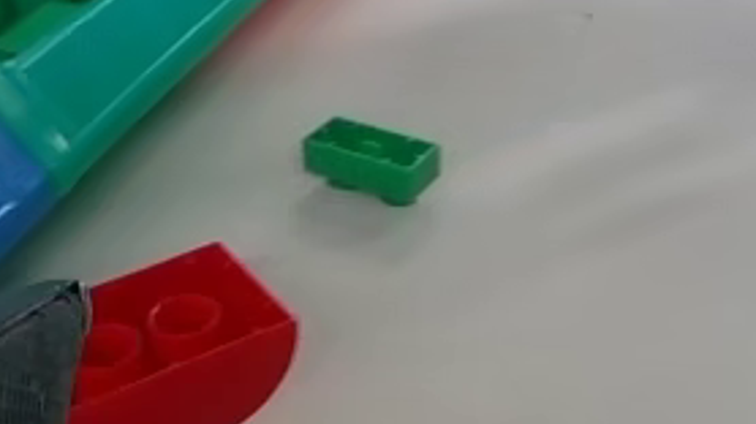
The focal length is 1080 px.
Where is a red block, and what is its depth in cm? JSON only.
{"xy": [191, 346], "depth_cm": 18.8}
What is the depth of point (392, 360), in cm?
21.6
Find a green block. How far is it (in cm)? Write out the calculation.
Location: (354, 156)
Opposite edges: (306, 144), (434, 179)
Size in pixels = sqrt((434 - 306)^2 + (179 - 144)^2) = 133 px
Physical size: about 3.3 cm
Depth = focal length * physical size / size in pixels = 1080 * 3.3 / 133 = 26.8 cm
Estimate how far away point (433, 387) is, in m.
0.21
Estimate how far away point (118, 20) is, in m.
0.26
